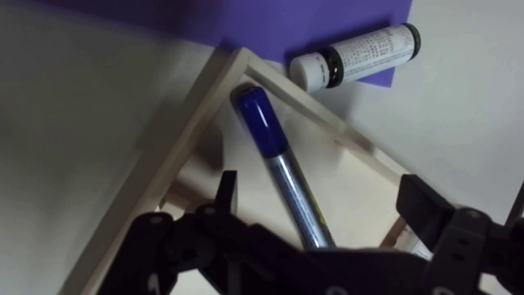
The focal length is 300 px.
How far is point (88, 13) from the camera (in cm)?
14.5
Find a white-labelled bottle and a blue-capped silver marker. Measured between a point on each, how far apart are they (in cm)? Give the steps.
White-labelled bottle: at (368, 53), depth ≈ 17.0 cm
Blue-capped silver marker: at (283, 167), depth ≈ 17.6 cm
Gap across the image ≈ 8.0 cm
Depth gap = 17.6 - 17.0 = 0.6 cm
Straight-line distance = √(gap across the image² + depth gap²) = √(8.0² + 0.6²) = 8.0 cm
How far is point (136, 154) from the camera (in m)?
0.166
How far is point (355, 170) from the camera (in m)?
0.213
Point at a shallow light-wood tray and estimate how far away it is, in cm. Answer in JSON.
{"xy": [286, 92], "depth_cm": 17.4}
